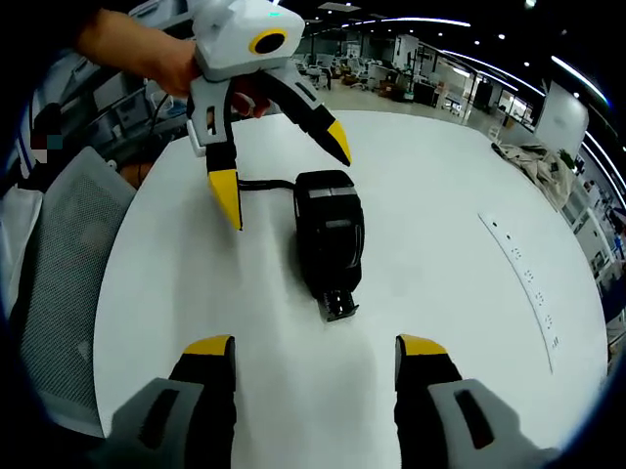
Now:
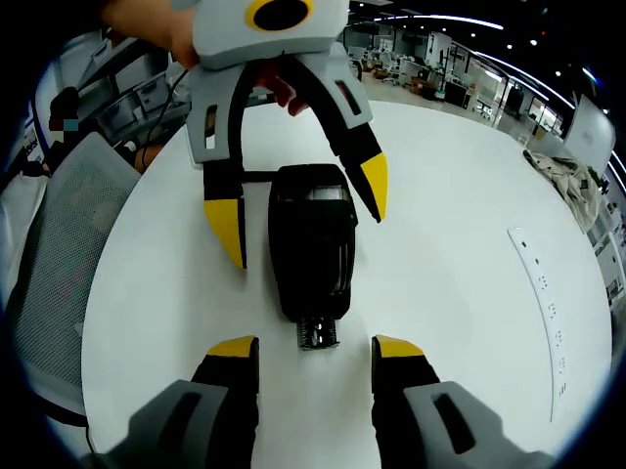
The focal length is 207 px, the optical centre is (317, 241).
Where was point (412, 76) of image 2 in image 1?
[380, 80]
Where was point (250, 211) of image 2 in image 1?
[257, 215]
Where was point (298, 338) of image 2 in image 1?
[322, 312]
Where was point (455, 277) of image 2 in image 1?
[437, 253]
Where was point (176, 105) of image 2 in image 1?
[156, 121]
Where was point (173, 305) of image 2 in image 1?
[196, 304]
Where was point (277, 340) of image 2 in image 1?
[301, 318]
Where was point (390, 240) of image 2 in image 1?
[380, 229]
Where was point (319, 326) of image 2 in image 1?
[338, 299]
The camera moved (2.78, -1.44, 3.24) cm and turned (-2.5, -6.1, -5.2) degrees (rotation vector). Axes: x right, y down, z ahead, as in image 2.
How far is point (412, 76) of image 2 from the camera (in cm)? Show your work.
Same point in image 1: (380, 80)
Lens distortion: too large to triangulate
Depth ≈ 317.0 cm
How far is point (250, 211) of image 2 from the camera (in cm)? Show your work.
Same point in image 1: (257, 215)
Lens distortion: small
Without the rotation = (257, 215) rotated by (2.5, 6.1, 5.2) degrees = (283, 202)
Parallax in x = 283 - 250 = 33 px
Pixels from centre = 283 - 317 = -34 px
Depth = (focal length × move right - pixels from centre × move ahead) / parallax = (207 × 2.78 - (-34) × 3.24) / 33 = (575.46 - (-110.16)) / 33 = 685.62 / 33 = 20.8 cm
